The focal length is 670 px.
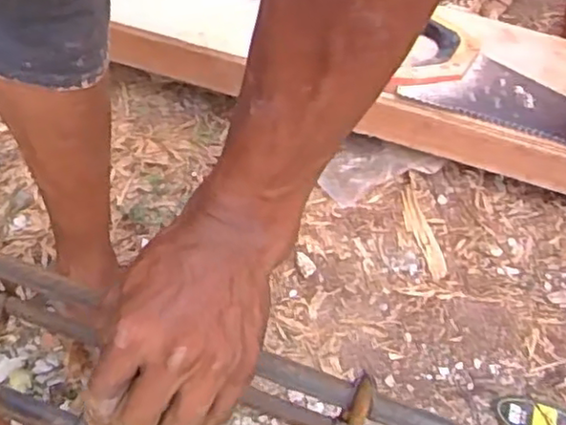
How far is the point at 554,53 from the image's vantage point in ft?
2.531

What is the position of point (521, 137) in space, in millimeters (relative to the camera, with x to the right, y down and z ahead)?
(244, -77, 699)

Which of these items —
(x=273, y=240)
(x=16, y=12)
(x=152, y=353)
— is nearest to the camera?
(x=152, y=353)

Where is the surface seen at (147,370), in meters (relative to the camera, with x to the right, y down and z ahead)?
(-0.059, 0.069, 0.294)

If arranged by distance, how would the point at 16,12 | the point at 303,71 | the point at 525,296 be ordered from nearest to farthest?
the point at 303,71, the point at 16,12, the point at 525,296

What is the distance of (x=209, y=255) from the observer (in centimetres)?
31.6

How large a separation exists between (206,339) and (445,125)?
491 mm

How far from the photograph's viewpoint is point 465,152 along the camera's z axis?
0.728 metres

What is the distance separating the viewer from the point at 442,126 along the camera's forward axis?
2.361 ft

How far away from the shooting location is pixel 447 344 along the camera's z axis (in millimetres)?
686

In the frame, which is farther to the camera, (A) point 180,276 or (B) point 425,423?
(B) point 425,423

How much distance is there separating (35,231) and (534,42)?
610 millimetres

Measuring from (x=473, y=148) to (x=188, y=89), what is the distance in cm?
37.4

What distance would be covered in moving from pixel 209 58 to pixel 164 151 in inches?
5.20

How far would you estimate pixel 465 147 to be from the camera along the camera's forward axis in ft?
2.365

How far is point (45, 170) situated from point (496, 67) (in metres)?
0.488

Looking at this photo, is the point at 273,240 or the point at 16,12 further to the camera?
the point at 16,12

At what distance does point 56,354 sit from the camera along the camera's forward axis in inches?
26.30

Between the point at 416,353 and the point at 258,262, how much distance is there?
0.397 meters

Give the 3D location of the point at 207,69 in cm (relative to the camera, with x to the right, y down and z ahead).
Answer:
(-8.8, -16.7, 78.0)

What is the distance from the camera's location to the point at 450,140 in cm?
72.3

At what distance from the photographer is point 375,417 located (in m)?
0.365
